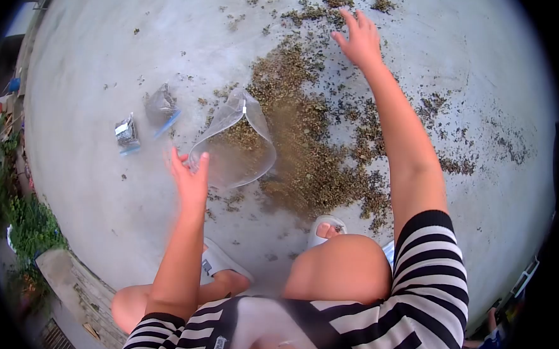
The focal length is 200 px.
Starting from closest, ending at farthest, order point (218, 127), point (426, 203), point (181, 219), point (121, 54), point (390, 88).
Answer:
1. point (426, 203)
2. point (390, 88)
3. point (181, 219)
4. point (218, 127)
5. point (121, 54)

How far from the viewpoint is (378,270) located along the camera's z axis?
19.0cm

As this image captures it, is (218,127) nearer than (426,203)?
No

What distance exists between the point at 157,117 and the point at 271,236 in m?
0.52

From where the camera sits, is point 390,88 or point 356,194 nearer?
point 390,88

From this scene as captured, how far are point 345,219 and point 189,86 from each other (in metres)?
0.62

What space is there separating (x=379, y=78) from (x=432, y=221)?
259 millimetres

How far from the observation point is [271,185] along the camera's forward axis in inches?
21.59

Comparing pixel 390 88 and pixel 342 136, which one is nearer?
pixel 390 88

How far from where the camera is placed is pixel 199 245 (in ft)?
1.12

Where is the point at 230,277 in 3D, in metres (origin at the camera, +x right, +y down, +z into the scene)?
(-0.164, 0.358, 0.586)

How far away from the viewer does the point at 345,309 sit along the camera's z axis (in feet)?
0.50

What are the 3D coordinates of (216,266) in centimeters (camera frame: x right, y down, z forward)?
(-22.0, 33.1, 61.4)

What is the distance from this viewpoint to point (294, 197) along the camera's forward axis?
1.756 feet

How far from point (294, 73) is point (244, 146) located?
0.734 feet

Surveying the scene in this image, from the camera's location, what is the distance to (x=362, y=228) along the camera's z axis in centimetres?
56.5

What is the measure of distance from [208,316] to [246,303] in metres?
0.06

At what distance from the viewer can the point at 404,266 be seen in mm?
176

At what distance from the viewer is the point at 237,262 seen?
64.9cm

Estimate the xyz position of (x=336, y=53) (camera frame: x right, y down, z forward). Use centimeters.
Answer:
(15.4, -31.6, 42.4)

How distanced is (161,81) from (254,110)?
1.246 feet

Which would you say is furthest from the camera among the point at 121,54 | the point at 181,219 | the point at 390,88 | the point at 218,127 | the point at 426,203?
the point at 121,54

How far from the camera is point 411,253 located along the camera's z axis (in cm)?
17.8
